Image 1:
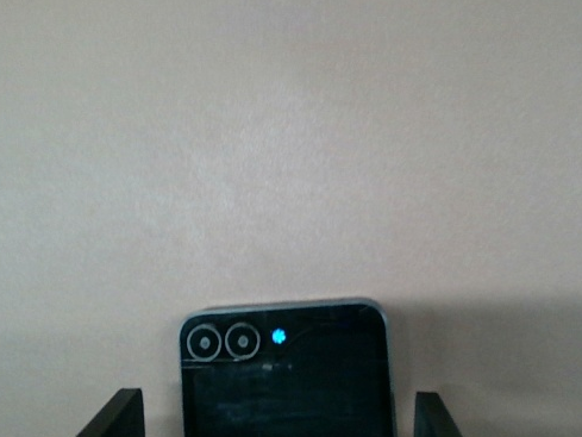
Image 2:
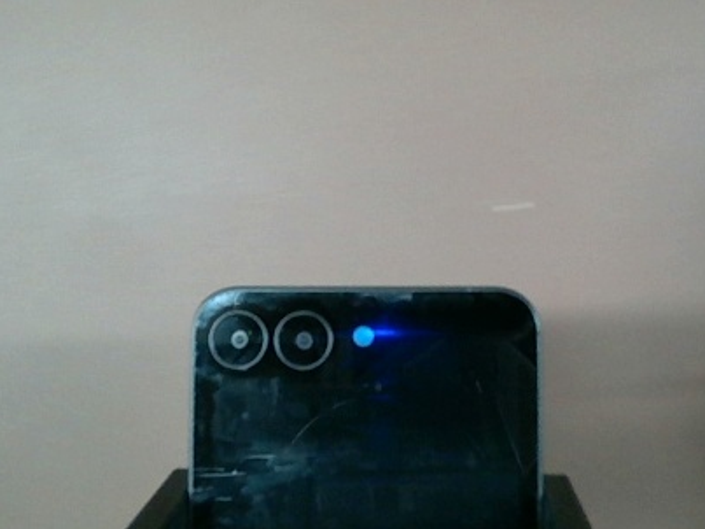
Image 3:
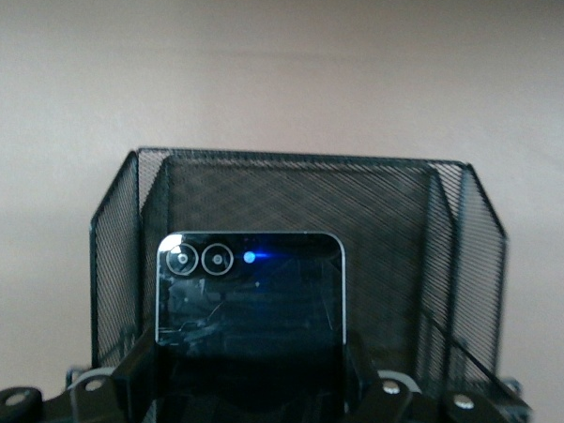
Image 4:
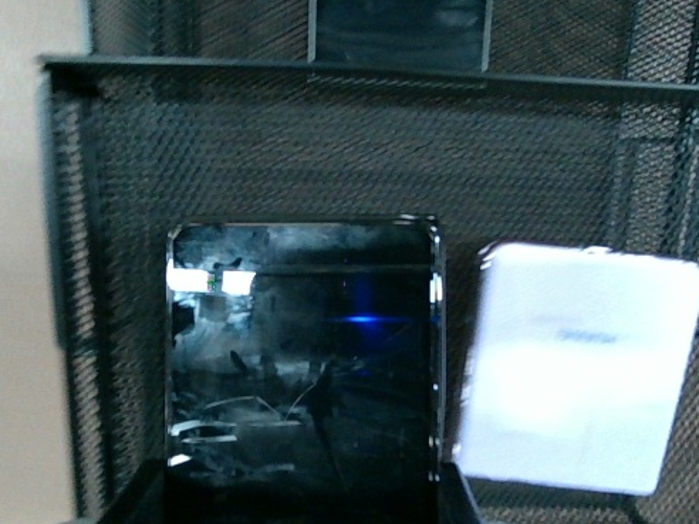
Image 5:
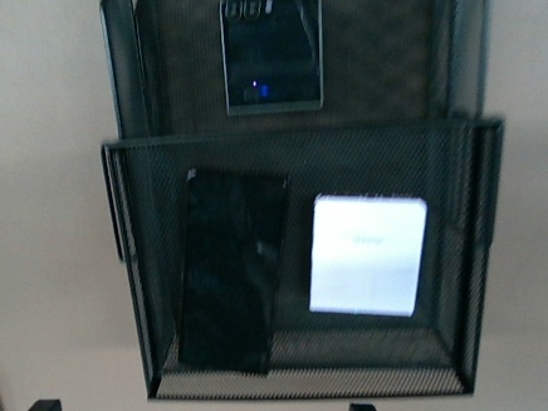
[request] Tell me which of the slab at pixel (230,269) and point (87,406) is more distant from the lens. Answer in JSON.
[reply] {"answer": "point (87,406)"}
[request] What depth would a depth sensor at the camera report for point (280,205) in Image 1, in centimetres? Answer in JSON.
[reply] {"answer_cm": 17.7}
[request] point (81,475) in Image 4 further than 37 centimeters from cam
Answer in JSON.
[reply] {"answer": false}
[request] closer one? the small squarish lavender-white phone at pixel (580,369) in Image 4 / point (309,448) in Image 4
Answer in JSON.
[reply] {"answer": "point (309,448) in Image 4"}
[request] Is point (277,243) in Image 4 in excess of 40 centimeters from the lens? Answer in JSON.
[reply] {"answer": false}
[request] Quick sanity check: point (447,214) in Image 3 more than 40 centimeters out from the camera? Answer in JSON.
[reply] {"answer": false}
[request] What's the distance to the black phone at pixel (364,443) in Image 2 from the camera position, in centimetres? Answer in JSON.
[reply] {"answer_cm": 14.8}
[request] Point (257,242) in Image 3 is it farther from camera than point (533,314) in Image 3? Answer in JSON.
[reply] {"answer": false}
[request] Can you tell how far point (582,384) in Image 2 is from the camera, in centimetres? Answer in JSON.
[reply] {"answer_cm": 31.5}
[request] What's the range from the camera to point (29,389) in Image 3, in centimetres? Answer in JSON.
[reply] {"answer_cm": 10.4}
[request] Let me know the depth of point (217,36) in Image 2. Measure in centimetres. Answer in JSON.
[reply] {"answer_cm": 31.8}
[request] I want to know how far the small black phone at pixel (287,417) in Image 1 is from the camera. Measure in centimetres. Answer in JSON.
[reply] {"answer_cm": 15.8}
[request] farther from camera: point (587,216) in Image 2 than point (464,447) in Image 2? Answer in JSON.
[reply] {"answer": true}
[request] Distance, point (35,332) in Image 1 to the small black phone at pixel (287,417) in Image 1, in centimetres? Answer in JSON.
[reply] {"answer_cm": 10.8}
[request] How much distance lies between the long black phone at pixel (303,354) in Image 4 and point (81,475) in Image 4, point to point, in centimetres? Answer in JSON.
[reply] {"answer_cm": 9.5}
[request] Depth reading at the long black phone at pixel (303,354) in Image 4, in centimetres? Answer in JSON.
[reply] {"answer_cm": 14.3}
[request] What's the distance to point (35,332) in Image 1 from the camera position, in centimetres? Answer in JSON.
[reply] {"answer_cm": 18.6}
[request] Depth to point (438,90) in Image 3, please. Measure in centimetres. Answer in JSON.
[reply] {"answer_cm": 32.8}
